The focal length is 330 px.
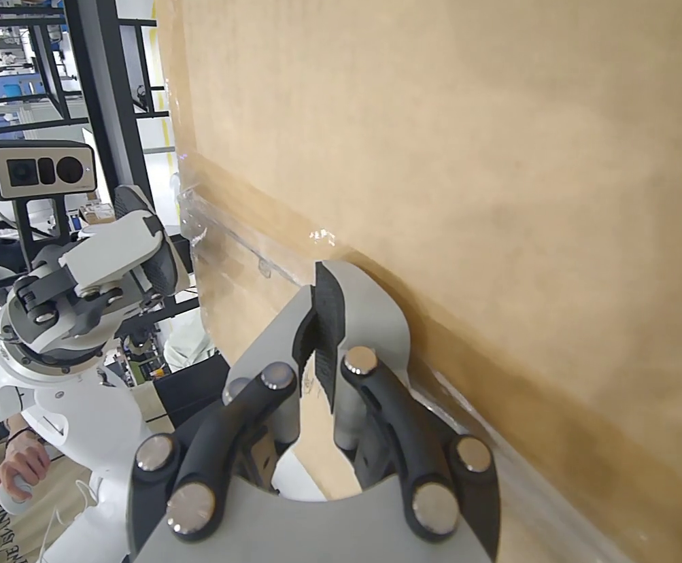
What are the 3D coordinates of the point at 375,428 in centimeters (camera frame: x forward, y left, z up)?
(7.7, -0.8, -3.5)

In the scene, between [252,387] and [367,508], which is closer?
[367,508]

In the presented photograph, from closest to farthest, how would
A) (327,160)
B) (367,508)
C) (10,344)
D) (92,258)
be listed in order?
1. (367,508)
2. (327,160)
3. (92,258)
4. (10,344)

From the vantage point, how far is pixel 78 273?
0.146m

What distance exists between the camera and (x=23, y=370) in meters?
0.207

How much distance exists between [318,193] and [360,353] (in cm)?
6.1

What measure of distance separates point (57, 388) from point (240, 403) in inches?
10.76

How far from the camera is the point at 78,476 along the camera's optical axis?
0.664m

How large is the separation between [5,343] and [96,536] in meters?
0.338

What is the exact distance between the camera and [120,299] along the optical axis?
18.2 cm

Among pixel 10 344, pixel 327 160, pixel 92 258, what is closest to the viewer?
pixel 327 160

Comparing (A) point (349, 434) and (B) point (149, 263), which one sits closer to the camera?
(A) point (349, 434)

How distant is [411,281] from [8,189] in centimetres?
24.2

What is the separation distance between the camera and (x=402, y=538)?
55 millimetres

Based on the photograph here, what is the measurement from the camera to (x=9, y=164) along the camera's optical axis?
17.8 cm

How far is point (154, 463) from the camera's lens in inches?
2.60

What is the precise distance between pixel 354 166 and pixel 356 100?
0.062 ft

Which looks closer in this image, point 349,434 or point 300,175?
point 349,434

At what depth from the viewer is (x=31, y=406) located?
26.2 centimetres

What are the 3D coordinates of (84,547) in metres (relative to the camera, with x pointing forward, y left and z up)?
(0.374, 0.311, -0.326)

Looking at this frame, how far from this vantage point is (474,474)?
0.067 metres

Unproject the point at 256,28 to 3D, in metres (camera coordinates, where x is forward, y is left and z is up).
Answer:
(0.110, 0.030, 0.090)

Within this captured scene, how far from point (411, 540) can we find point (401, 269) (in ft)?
0.213
